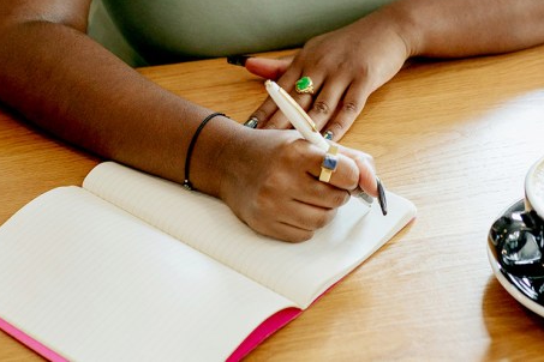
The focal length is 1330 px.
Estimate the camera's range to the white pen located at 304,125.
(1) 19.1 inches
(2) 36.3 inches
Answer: (2)
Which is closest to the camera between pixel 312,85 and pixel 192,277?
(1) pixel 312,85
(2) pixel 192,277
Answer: (2)
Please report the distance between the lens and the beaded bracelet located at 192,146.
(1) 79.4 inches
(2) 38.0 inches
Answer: (2)
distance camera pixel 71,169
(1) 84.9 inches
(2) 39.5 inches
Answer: (2)
